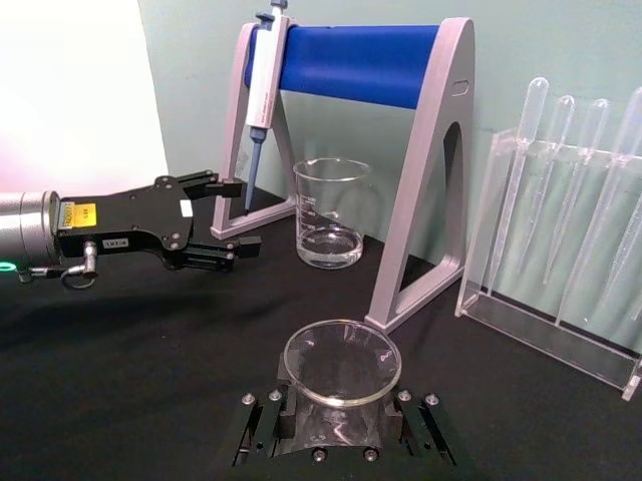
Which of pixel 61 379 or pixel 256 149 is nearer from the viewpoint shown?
pixel 61 379

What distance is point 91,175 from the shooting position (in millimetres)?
945

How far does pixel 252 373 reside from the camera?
334mm

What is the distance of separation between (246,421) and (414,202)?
253mm

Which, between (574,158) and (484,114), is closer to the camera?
(574,158)

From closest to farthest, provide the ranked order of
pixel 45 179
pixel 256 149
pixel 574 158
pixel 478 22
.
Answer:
pixel 574 158
pixel 478 22
pixel 256 149
pixel 45 179

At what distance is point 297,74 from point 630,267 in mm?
374

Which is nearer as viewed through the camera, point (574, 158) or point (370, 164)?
point (574, 158)

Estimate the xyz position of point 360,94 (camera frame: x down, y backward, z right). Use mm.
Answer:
(-139, -376, 40)

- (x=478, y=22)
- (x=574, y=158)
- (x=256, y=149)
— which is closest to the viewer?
(x=574, y=158)

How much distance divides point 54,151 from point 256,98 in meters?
0.676

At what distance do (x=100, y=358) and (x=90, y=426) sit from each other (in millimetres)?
73

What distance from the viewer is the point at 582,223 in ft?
1.196

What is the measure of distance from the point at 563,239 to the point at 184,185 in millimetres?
363

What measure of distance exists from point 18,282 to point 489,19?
0.572 metres

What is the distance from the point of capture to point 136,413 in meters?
0.295

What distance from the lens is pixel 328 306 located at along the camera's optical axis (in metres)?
0.420

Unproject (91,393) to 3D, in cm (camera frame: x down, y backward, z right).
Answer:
(12.2, -31.2, -18.1)

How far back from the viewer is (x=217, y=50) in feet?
2.343

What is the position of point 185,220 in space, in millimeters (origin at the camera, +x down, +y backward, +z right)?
(-16, -317, -107)

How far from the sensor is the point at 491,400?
1.023 feet

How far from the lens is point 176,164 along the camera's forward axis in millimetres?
1012

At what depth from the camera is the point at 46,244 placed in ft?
0.911
